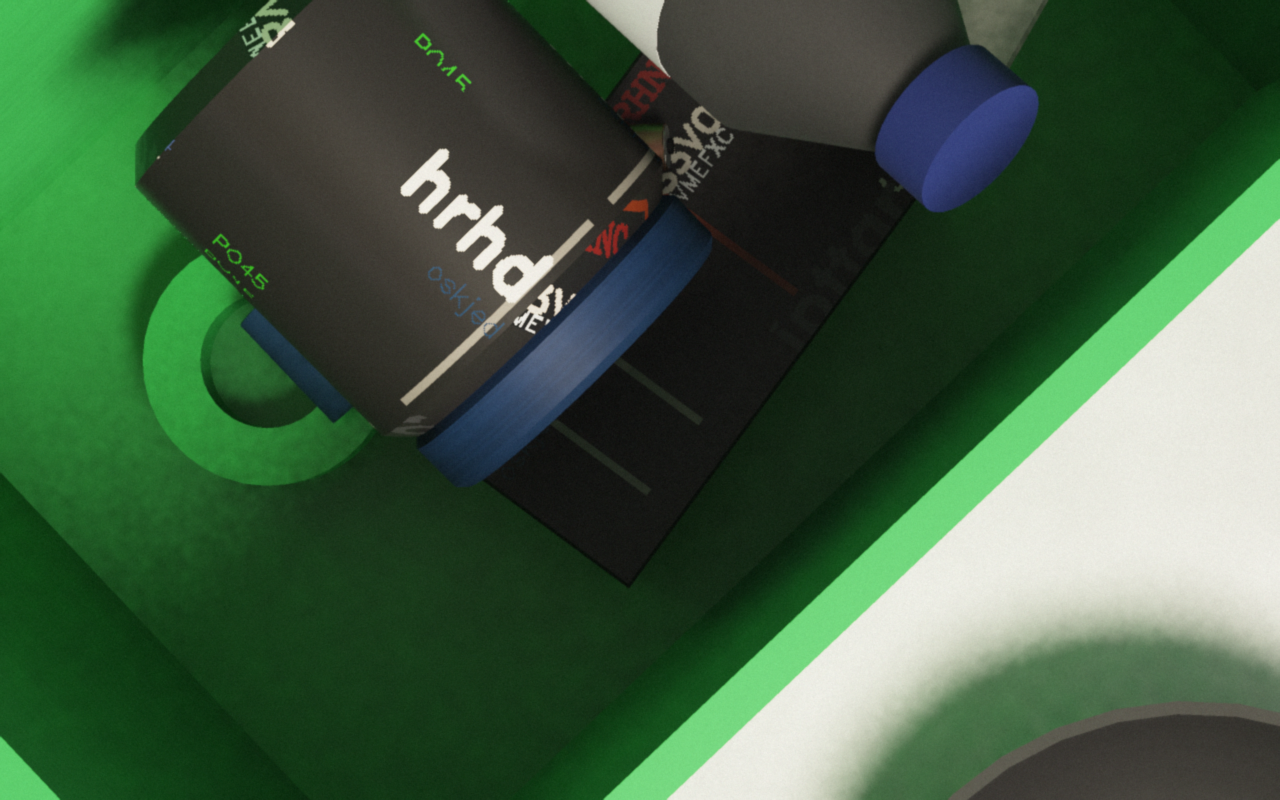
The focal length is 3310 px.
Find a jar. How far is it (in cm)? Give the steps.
Pixel: (424, 213)
Edge pixels: (249, 21), (600, 375)
Size in the image = sqrt((600 - 249)**2 + (375 - 21)**2) = 499 px
True size ~ 9.7 cm
Depth = focal length * true size / size in the image = 3310 * 9.7 / 499 = 64.3 cm
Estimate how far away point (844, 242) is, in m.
0.730
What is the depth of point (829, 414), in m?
0.802
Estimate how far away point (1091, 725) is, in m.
0.761
